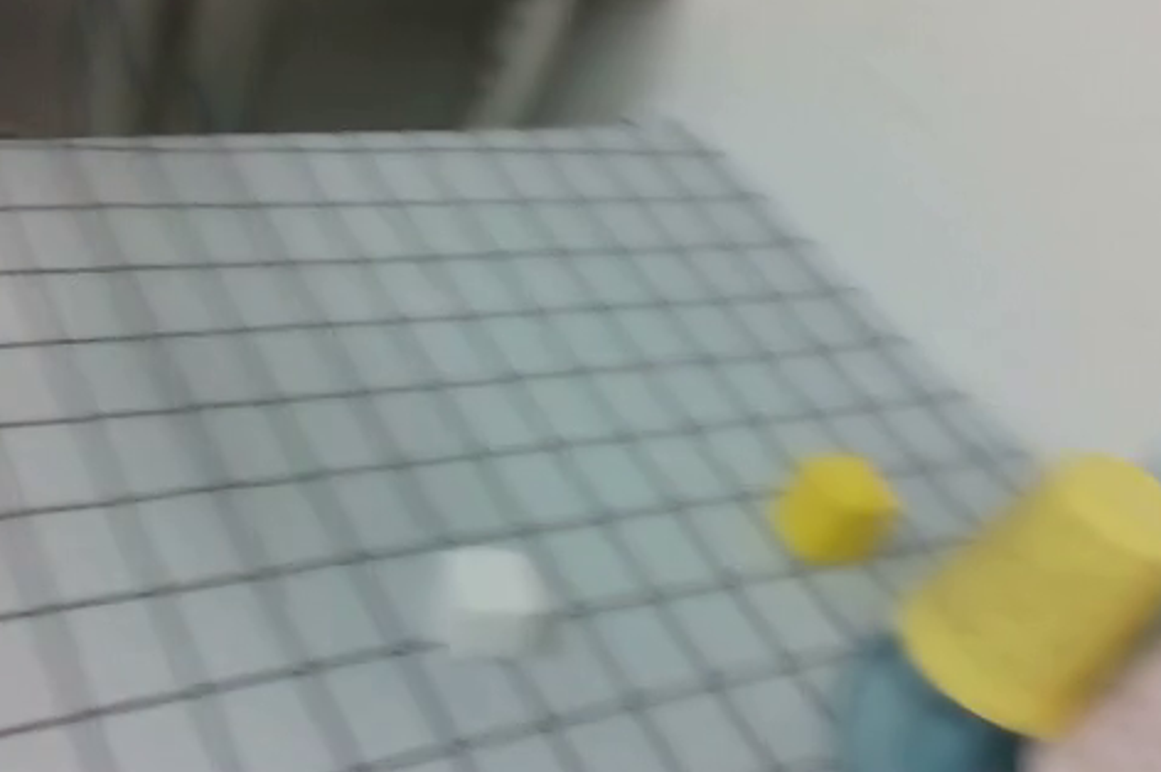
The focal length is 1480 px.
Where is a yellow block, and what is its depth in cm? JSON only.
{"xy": [837, 510], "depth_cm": 63.7}
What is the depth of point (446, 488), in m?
0.621
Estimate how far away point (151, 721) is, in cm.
49.4
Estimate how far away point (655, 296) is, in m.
0.769
